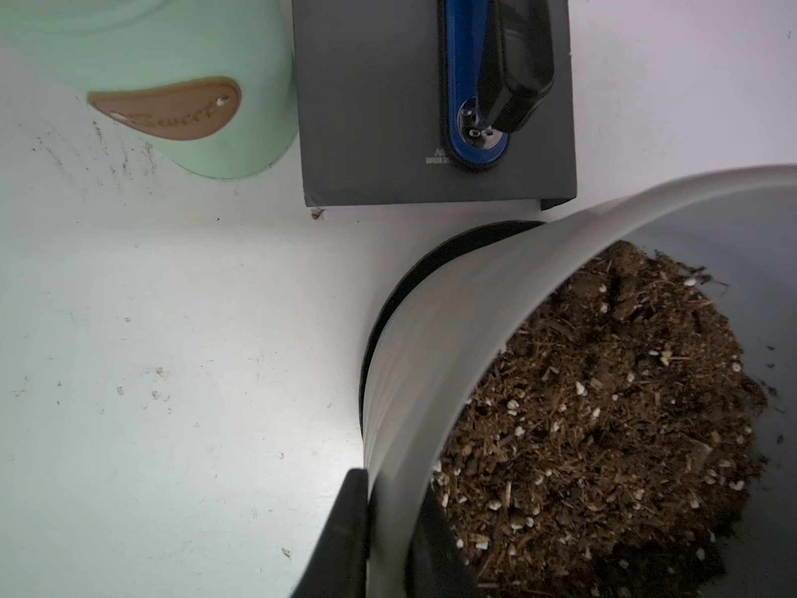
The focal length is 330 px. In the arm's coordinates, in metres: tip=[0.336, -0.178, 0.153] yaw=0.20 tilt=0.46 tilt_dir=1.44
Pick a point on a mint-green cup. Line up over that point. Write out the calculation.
Mint-green cup: pixel (113, 46)
Going straight down, the gripper lands at: (389, 484)
Error right in the picture ≈ -0.083 m
Error up in the picture ≈ 0.123 m
Picture right, in the arm's axes = (cos(yaw), sin(yaw)) = (cos(0.20), sin(0.20)) = (0.980, 0.199)
Picture up, in the arm's axes = (-sin(yaw), cos(yaw)) = (-0.199, 0.980)
Move = error right × picture right + error up × picture up = -0.083 × (0.980, 0.199) + 0.123 × (-0.199, 0.980) = (-0.106, 0.104) m
Goal = tip + move = (0.336, -0.178) + (-0.106, 0.104) = (0.230, -0.074) m
Distance to move = √((-0.106)² + 0.104²) = 0.148 m
Already lined up (within 0.02 m)? 0.148 ≥ 0.02, so no
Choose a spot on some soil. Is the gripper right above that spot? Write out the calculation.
Soil: pixel (595, 472)
Going straight down, the gripper lands at: (389, 484)
Error right in the picture ≈ 0.101 m
Error up in the picture ≈ -0.027 m (measured in the arm's xy plane; from this camera angle, the point appears above the landing spot)
Picture right, in the arm's axes = (cos(yaw), sin(yaw)) = (cos(0.20), sin(0.20)) = (0.980, 0.199)
Picture up, in the arm's axes = (-sin(yaw), cos(yaw)) = (-0.199, 0.980)
Move = error right × picture right + error up × picture up = 0.101 × (0.980, 0.199) + (-0.027) × (-0.199, 0.980) = (0.104, -0.006) m
Goal = tip + move = (0.336, -0.178) + (0.104, -0.006) = (0.440, -0.184) m
Distance to move = √(0.104² + (-0.006)²) = 0.104 m
Lined up (within 0.02 m)? 0.104 ≥ 0.02, so no
